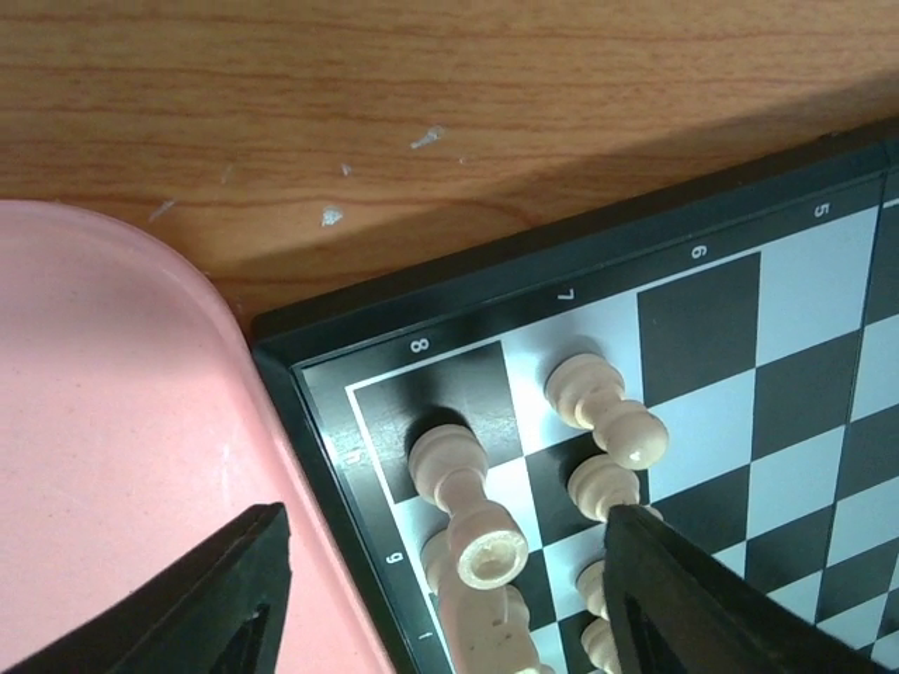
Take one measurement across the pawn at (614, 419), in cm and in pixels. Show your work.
Real size ≈ 2.8 cm
Endpoints: (560, 365), (656, 461)
Apparent size = √((656 − 560)² + (461 − 365)²) = 136 px
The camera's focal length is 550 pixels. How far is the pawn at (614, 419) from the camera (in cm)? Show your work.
Depth = focal length × real size / apparent size = 550 × 2.8 / 136 = 11.3 cm
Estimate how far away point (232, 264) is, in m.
0.108
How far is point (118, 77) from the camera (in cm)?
9.1
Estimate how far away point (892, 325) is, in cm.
14.3
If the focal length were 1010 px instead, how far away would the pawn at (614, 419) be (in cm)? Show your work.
Depth = focal length × real size / apparent size = 1010 × 2.8 / 136 = 20.8 cm
